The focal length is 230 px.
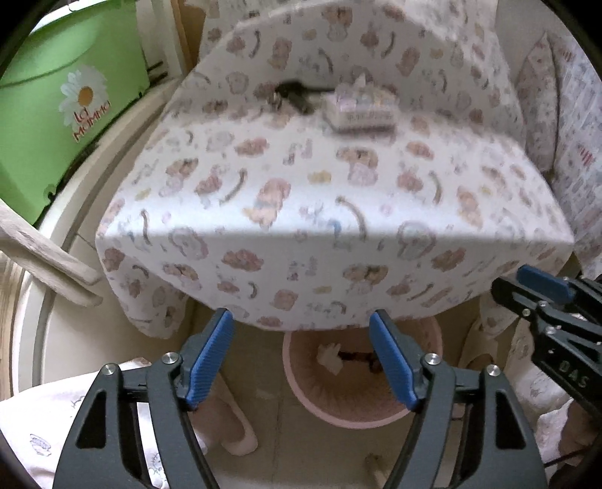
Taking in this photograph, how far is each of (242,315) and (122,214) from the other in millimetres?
184

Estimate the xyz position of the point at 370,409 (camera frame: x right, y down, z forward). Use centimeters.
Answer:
(11.5, 25.8, 29.9)

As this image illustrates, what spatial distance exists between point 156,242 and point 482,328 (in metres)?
0.721

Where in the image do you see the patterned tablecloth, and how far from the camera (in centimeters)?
(320, 196), 16.7 centimeters

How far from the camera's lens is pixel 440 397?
0.051 metres

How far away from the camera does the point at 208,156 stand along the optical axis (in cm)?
20.3

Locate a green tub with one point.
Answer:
[71,101]

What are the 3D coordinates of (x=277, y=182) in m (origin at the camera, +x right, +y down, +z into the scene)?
(-0.018, -0.054, 0.176)

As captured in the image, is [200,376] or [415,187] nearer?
[200,376]

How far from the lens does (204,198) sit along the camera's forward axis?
0.566 ft

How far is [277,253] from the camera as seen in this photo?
16.8 cm

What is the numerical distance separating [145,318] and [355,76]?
0.448 m

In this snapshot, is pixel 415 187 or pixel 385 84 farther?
pixel 385 84

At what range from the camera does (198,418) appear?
0.317 meters

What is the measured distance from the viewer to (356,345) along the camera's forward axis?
494mm

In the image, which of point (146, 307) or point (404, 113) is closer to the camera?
point (404, 113)

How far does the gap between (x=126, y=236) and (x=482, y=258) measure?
1.039ft

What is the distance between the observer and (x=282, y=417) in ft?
1.399

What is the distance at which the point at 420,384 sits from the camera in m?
0.061
